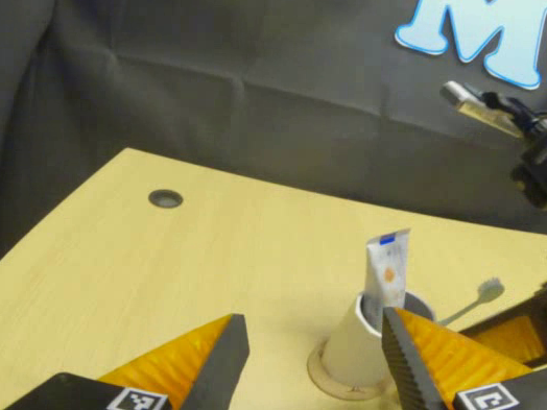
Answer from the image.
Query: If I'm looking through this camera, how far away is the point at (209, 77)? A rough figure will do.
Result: About 755 mm.
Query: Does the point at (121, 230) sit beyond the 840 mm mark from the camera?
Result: no
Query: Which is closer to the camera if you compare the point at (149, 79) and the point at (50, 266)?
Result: The point at (50, 266) is in front.
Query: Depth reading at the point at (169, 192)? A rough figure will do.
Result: About 665 mm.
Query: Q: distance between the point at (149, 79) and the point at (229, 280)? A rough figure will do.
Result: My estimate is 614 mm.
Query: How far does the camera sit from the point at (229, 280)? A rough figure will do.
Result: The depth is 485 mm.
